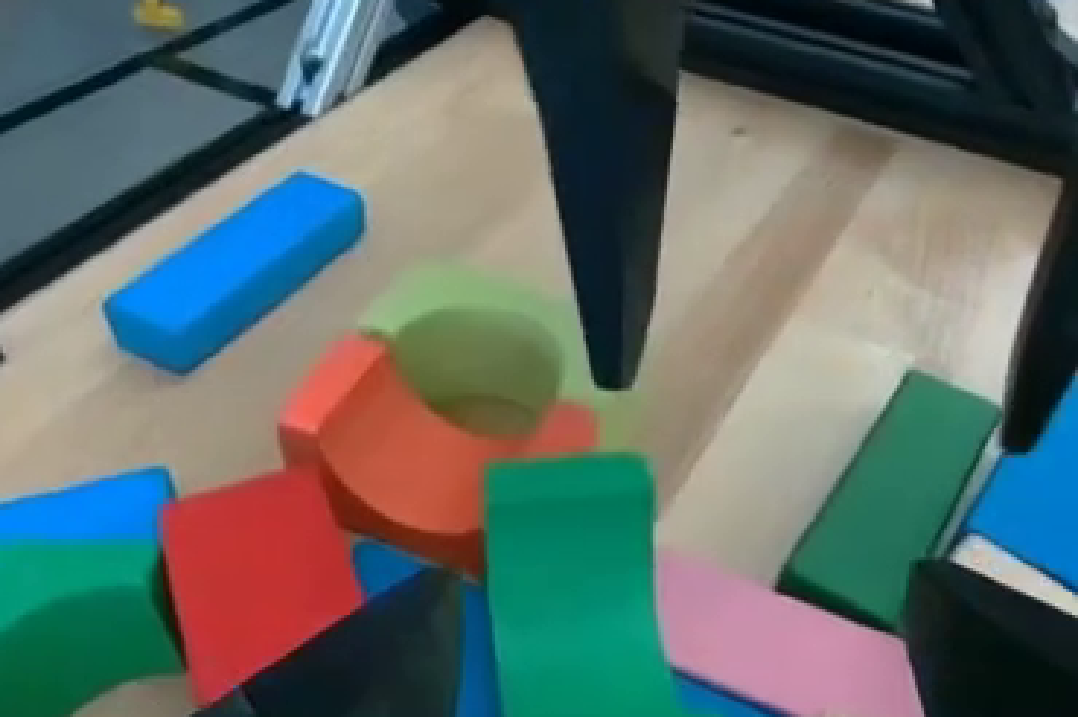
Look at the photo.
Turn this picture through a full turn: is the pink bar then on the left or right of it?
right
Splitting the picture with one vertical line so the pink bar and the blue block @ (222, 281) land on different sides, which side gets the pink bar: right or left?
right
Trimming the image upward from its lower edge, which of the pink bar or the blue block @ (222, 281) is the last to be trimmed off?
the blue block
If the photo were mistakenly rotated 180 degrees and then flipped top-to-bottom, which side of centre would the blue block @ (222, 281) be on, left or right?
right
